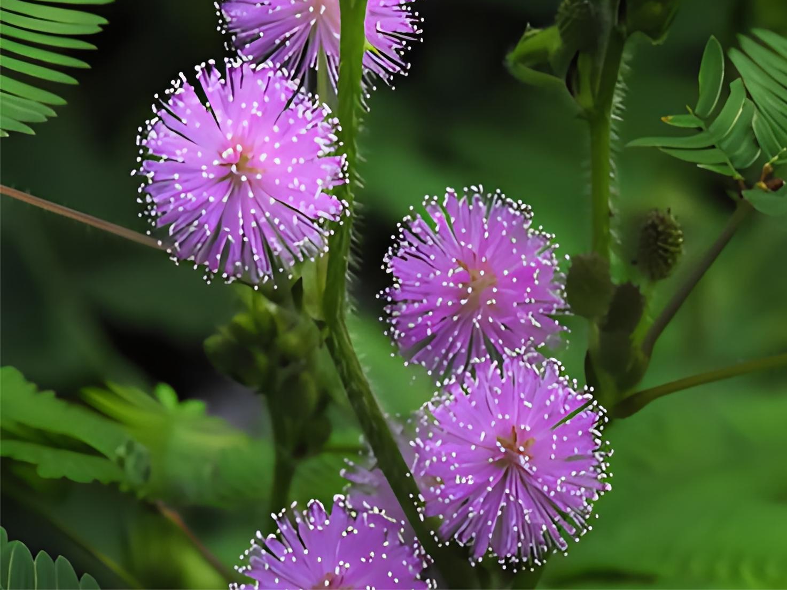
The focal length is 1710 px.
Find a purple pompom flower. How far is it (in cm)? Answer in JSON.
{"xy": [240, 172], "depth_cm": 16.8}
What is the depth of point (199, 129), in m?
0.170
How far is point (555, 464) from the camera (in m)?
0.178
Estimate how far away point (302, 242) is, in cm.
16.9
